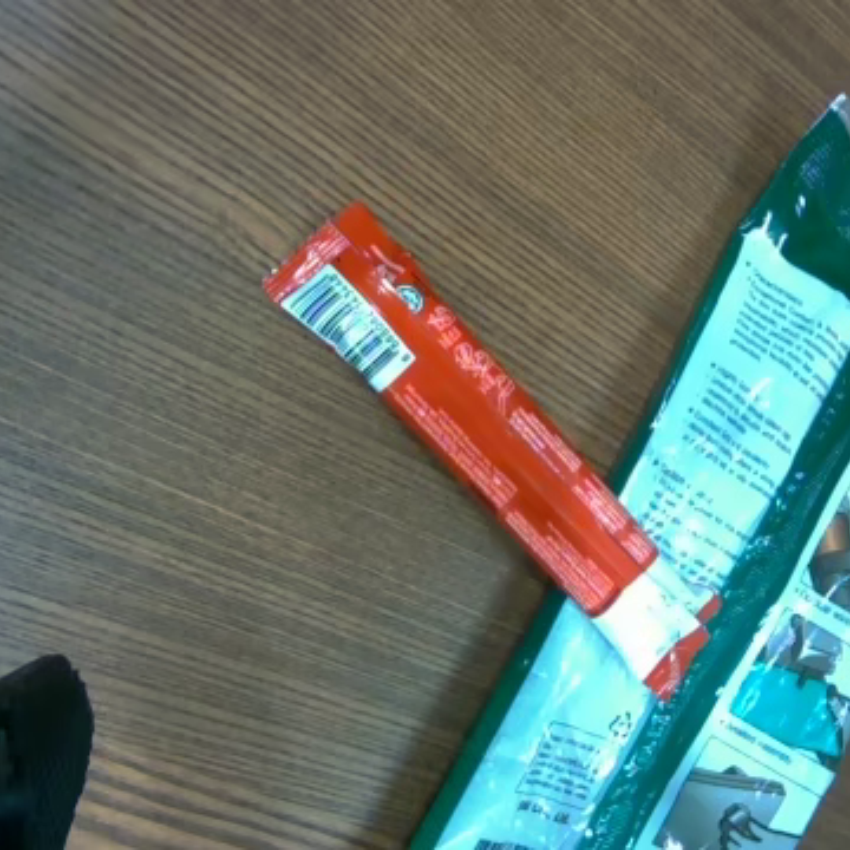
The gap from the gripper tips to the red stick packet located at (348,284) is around 12 centimetres.
